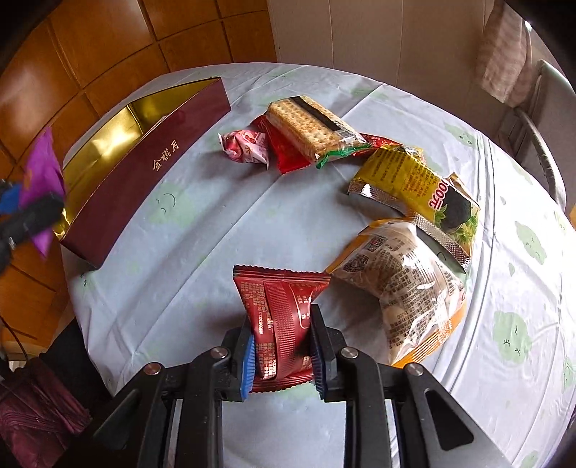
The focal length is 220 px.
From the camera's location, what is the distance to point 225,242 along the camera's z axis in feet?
0.516

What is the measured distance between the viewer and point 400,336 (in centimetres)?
9.7

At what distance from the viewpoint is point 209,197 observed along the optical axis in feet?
0.599

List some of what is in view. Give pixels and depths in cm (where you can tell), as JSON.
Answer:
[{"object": "folded maroon umbrella", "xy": [36, 413]}, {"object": "yellow bag", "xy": [417, 187], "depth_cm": 13.0}, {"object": "dark red snack packet", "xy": [281, 309], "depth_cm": 9.8}, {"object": "cracker pack", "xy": [309, 130], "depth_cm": 15.9}, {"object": "pale tablecloth", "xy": [215, 223], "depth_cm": 16.7}, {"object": "small pink packet", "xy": [244, 145], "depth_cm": 17.4}]

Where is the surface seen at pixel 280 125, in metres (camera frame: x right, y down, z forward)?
(-0.002, -0.114, 0.178)

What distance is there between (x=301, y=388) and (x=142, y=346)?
4.54 inches

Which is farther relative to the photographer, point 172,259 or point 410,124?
point 410,124

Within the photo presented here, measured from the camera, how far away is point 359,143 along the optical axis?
0.155 metres

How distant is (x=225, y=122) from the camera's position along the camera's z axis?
239mm

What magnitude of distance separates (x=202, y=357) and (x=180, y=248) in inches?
4.33

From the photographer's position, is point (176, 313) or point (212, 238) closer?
point (176, 313)

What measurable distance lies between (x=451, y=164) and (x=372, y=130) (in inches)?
3.79

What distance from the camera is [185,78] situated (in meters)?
0.425

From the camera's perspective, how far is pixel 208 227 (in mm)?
167

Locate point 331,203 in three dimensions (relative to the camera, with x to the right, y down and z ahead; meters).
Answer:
(0.036, -0.036, 0.163)

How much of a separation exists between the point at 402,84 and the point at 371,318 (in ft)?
4.180

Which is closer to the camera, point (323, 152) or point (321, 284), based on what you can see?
point (321, 284)

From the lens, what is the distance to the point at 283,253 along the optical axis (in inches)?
5.84
